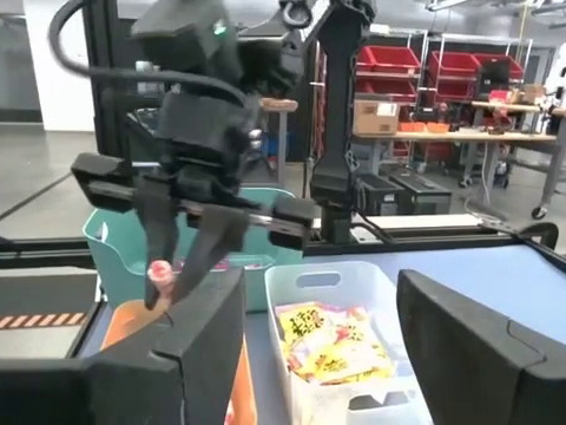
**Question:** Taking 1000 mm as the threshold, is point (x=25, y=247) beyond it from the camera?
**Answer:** No

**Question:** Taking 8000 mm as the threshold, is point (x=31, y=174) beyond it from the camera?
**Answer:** No

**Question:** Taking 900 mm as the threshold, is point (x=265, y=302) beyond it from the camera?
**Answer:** No

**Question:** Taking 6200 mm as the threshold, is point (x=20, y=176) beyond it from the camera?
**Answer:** No

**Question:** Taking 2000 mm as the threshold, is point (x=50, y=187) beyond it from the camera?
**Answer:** Yes

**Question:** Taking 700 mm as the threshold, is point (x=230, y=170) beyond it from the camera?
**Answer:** No

